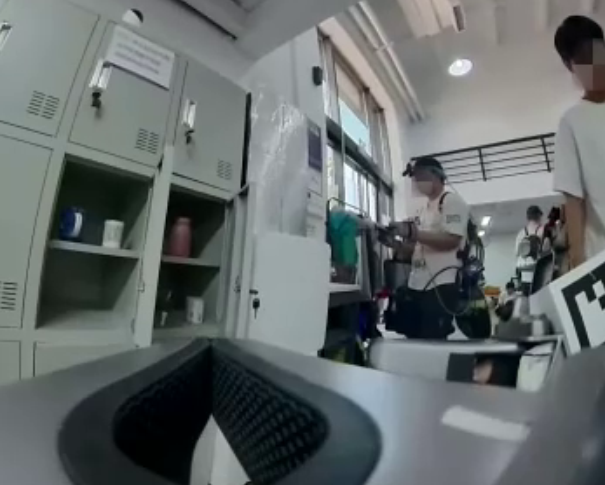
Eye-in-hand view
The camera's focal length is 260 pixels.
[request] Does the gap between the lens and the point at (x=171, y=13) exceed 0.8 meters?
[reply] yes
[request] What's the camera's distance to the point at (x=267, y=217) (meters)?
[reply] approx. 1.067 meters
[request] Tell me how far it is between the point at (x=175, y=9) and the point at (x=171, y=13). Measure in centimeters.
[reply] approx. 5.7 centimeters
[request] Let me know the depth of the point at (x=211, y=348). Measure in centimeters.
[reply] approx. 10.1 centimeters
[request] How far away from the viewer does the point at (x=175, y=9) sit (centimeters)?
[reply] approx. 112.6 centimeters
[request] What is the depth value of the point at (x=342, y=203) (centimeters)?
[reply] approx. 353.6 centimeters
